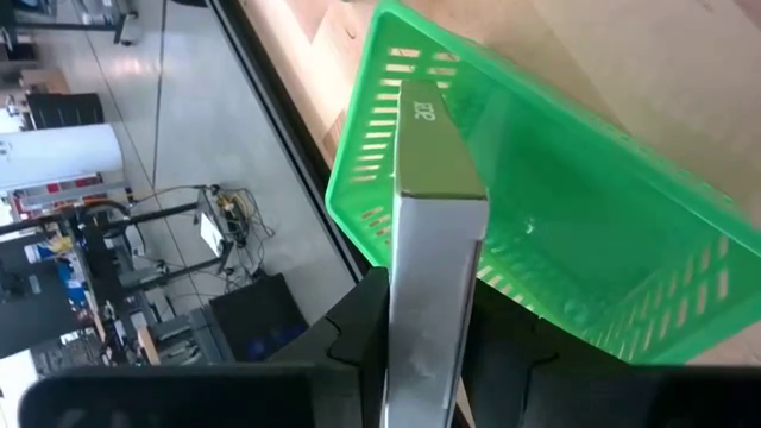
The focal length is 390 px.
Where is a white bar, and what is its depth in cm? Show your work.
Location: (434, 202)
Edge pixels: (391, 254), (477, 258)
Span in the image = sqrt((477 - 391)^2 + (258 - 254)^2) = 86 px
Real span ≈ 1.4 cm
Depth = focal length * real span / span in the image = 390 * 1.4 / 86 = 6.3 cm
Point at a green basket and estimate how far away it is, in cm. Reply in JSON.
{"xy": [571, 239], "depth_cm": 17.8}
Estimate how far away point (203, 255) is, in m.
2.989
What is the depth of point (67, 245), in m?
2.116
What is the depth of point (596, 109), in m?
0.150
